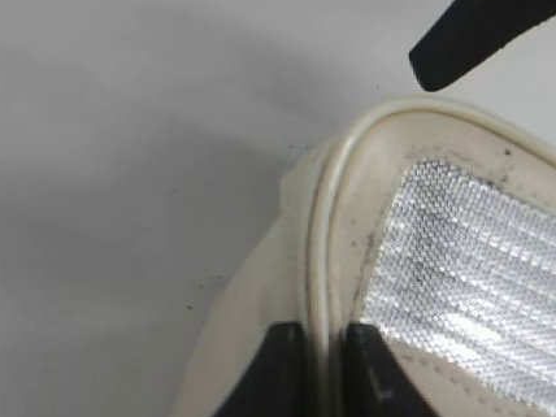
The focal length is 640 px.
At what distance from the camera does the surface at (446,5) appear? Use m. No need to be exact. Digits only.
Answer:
0.33
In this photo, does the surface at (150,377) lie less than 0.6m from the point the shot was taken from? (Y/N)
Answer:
Y
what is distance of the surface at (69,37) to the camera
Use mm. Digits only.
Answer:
280
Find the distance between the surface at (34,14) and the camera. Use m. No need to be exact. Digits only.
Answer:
0.28
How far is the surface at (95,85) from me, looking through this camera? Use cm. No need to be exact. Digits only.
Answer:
27
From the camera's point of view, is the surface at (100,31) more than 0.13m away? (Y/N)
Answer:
Y
